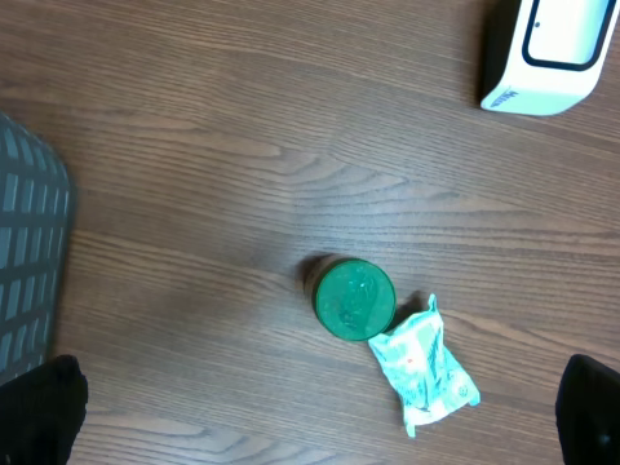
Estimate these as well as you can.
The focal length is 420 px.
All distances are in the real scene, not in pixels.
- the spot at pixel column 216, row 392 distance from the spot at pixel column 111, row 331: 12 centimetres
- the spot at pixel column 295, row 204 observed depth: 42 centimetres
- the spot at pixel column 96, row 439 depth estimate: 39 centimetres
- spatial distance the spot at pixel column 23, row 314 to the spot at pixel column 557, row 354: 49 centimetres
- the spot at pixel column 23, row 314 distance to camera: 30 centimetres
